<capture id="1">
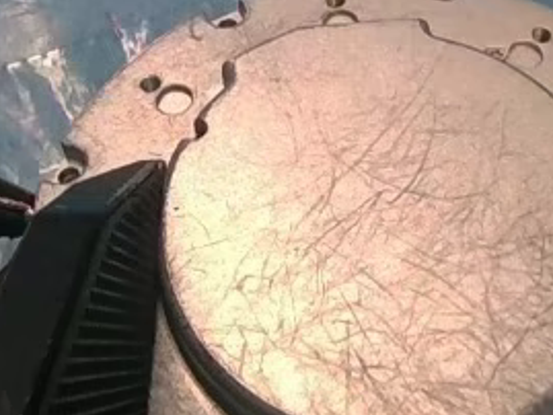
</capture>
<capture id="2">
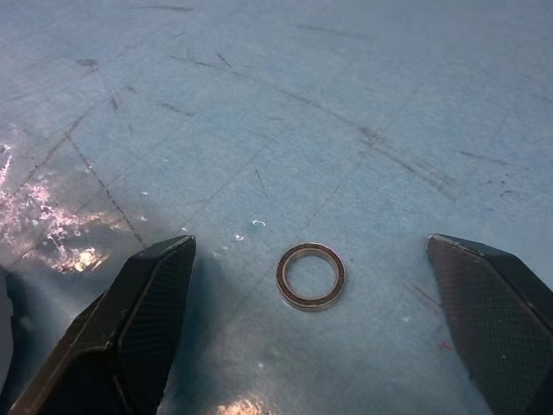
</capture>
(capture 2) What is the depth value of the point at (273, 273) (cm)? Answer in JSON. {"estimate_cm": 10.7}
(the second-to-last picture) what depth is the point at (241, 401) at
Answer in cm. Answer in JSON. {"estimate_cm": 8.9}
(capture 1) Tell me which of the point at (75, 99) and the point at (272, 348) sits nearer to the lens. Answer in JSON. {"estimate": "point at (272, 348)"}
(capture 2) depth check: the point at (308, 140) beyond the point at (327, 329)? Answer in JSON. {"estimate": true}
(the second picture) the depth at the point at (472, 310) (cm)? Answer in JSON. {"estimate_cm": 7.8}
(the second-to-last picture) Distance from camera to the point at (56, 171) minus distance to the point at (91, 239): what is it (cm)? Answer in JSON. {"estimate_cm": 2.9}
